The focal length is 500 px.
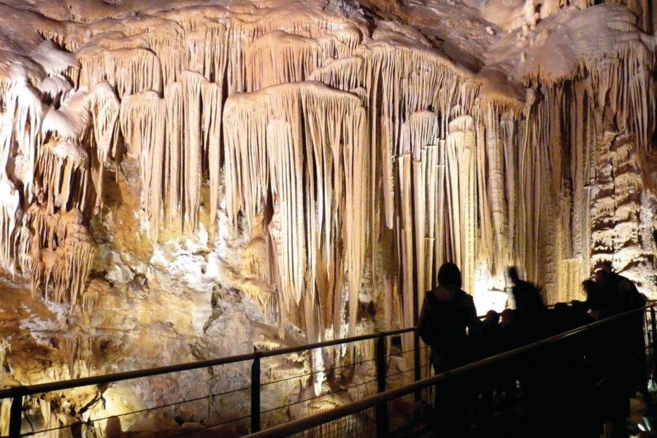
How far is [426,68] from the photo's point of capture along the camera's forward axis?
212 inches

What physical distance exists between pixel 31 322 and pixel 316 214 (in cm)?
485

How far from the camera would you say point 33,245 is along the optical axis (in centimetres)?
627

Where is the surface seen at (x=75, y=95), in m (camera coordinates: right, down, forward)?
(-2.87, -1.39, 5.63)

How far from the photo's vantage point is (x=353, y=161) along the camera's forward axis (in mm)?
5398

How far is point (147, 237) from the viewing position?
7789 mm

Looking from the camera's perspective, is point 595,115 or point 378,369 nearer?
point 378,369

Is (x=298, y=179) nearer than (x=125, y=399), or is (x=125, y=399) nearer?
(x=298, y=179)

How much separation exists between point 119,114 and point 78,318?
3591mm

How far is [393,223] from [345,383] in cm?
299

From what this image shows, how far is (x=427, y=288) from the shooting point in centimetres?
588

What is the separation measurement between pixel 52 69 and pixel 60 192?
1.50 metres

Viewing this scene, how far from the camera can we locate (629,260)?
613 centimetres

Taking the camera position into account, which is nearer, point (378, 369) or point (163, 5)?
point (378, 369)

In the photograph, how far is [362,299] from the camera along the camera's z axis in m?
8.07

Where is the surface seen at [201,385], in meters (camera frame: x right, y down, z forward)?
(-2.10, 2.74, 8.18)

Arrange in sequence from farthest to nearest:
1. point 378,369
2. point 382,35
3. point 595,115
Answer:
1. point 595,115
2. point 382,35
3. point 378,369

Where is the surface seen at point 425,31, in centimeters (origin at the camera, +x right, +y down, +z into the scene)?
(119, -229, 607)

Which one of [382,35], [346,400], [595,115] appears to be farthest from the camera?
[346,400]

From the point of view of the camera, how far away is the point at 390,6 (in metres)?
6.03

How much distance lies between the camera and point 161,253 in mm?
7898

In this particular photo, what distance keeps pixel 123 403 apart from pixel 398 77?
662 cm

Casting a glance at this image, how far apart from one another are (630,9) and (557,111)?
1.24 meters
